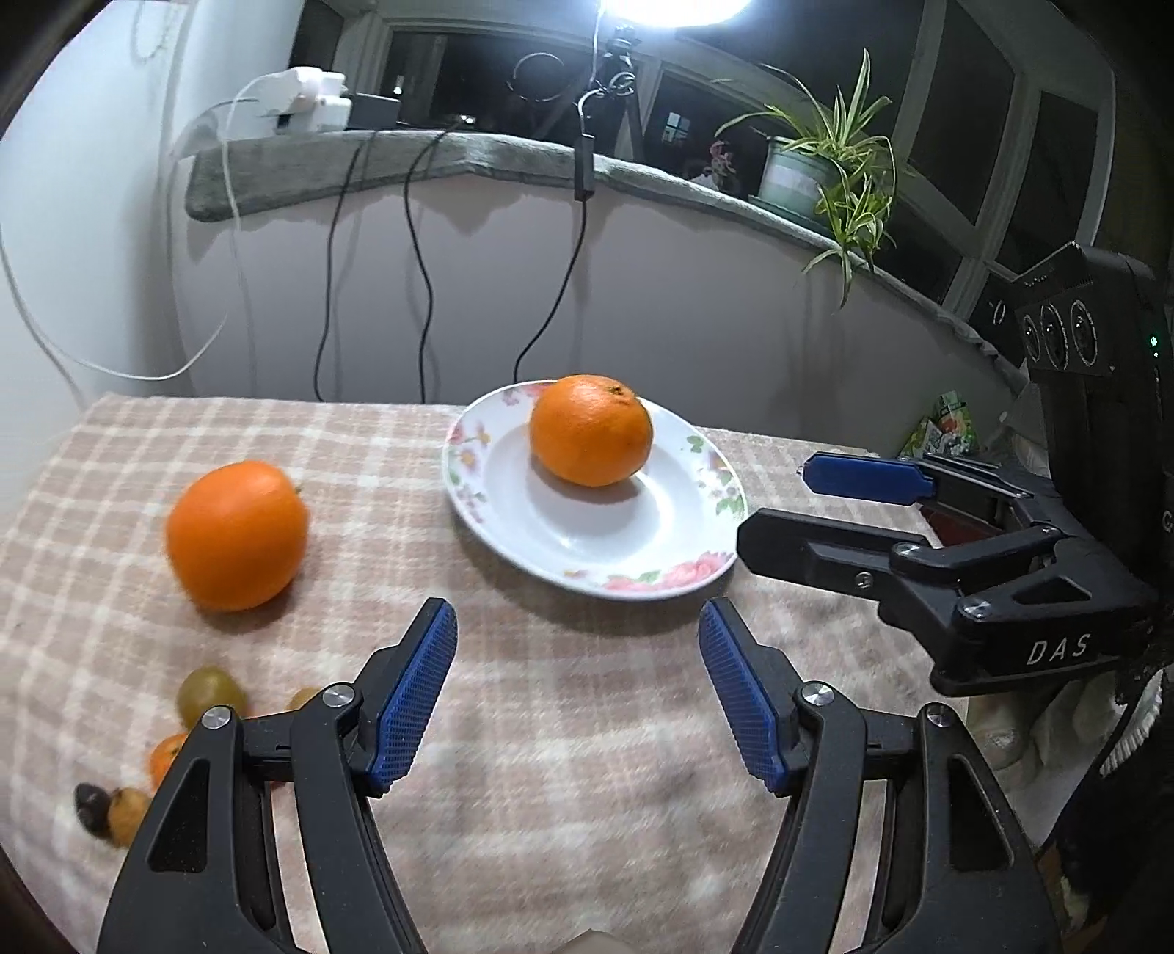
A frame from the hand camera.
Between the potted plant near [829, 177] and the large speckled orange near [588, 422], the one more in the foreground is the large speckled orange.
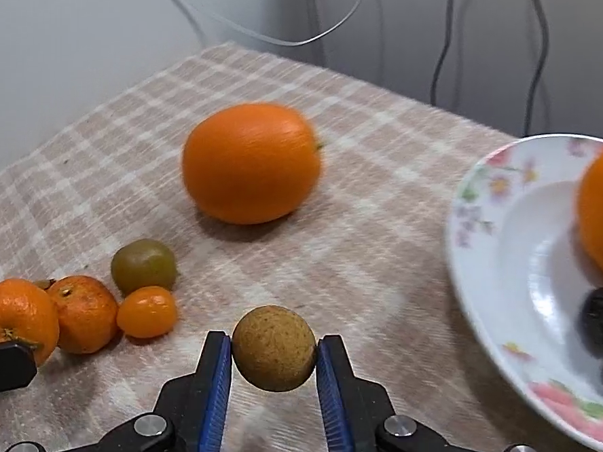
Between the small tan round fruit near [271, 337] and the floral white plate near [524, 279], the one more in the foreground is the small tan round fruit.
